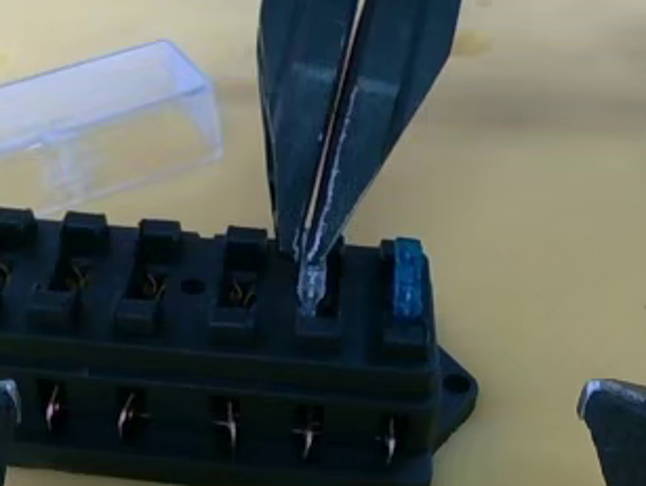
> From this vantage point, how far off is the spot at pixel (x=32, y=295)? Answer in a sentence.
The distance between the lens and the spot at pixel (x=32, y=295) is 139 millimeters.
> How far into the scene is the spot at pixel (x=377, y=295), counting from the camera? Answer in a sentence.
In this image, the depth of the spot at pixel (x=377, y=295) is roughly 147 millimeters.
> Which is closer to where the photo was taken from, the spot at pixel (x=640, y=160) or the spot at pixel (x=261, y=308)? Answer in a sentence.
Comparing how far the spot at pixel (x=640, y=160) and the spot at pixel (x=261, y=308) are from the camera, the nearer is the spot at pixel (x=261, y=308).
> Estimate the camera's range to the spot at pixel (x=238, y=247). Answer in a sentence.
Measured from the camera, the spot at pixel (x=238, y=247) is 149 millimeters away.
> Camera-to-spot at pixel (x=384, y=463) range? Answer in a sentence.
The camera is separated from the spot at pixel (x=384, y=463) by 141 millimeters.
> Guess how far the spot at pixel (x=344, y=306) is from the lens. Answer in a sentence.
From the viewpoint of this photo, the spot at pixel (x=344, y=306) is 145 millimeters away.
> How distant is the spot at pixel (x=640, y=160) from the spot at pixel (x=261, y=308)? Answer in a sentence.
The actual distance between the spot at pixel (x=261, y=308) and the spot at pixel (x=640, y=160) is close to 124 millimeters.
